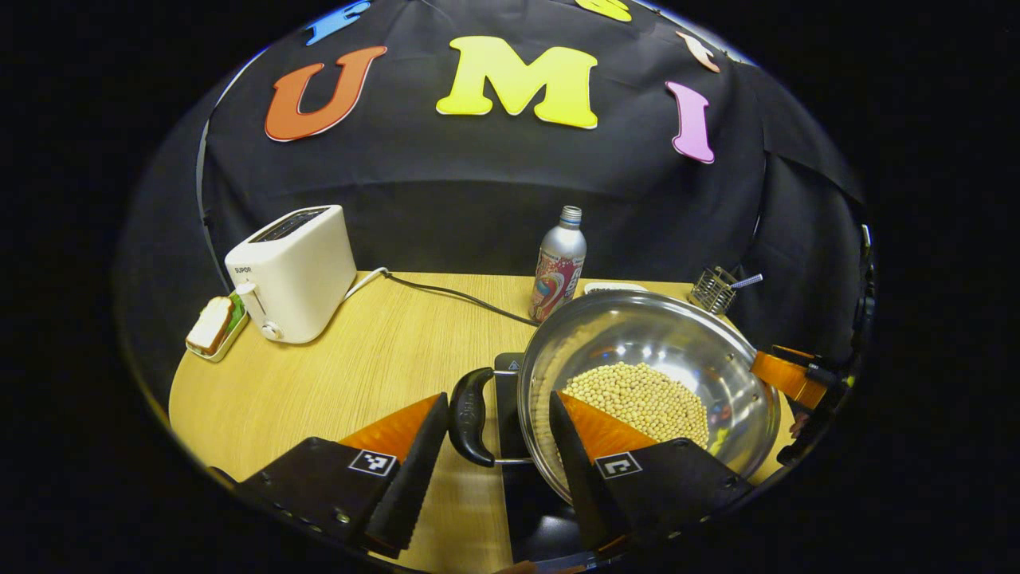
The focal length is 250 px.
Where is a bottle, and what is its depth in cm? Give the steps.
Position in the image: (557, 271)
Endpoints: (538, 260), (581, 269)
Size in pixels = sqrt((581 - 538)**2 + (269 - 260)**2) = 44 px
True size ~ 5.8 cm
Distance from the camera = focal length * true size / size in pixels = 250 * 5.8 / 44 = 33.0 cm
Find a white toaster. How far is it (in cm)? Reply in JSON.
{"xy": [290, 271], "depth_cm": 22.5}
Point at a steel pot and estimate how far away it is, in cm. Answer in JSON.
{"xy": [637, 331], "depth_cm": 22.7}
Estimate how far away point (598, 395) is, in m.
0.189
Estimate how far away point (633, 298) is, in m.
0.223
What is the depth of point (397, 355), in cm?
29.5
